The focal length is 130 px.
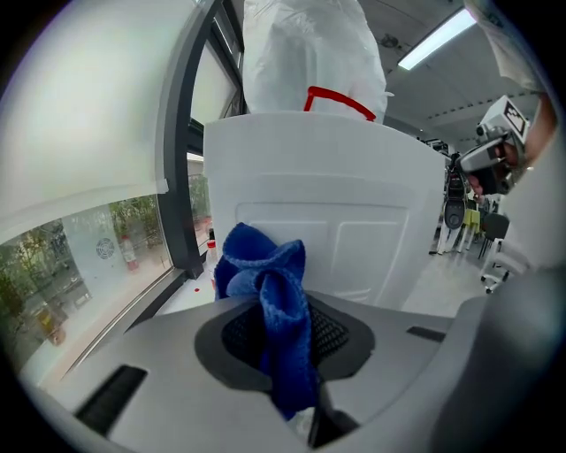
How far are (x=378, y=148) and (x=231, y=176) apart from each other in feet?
0.427

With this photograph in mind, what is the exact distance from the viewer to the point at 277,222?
0.373ft

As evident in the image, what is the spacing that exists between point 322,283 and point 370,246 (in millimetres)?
64

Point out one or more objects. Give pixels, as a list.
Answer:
- white water dispenser (327, 199)
- blue cloth (270, 296)

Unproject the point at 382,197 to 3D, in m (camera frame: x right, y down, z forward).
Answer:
(0.092, -0.026, 0.106)

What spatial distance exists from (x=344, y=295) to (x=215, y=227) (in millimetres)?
158

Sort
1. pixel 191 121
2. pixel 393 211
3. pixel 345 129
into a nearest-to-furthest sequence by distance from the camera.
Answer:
pixel 345 129 < pixel 393 211 < pixel 191 121

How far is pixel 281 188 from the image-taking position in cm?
10.5

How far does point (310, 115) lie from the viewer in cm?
8.7

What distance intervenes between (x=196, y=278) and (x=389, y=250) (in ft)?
2.324

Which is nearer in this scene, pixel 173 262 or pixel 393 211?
pixel 393 211

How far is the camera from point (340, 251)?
122 mm

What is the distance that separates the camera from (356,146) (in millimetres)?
93

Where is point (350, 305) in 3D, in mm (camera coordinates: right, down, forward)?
(43, 51, 72)

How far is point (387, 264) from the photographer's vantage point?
0.127 m

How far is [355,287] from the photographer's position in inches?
5.33

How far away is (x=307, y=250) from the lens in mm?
121

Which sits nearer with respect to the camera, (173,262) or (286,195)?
(286,195)
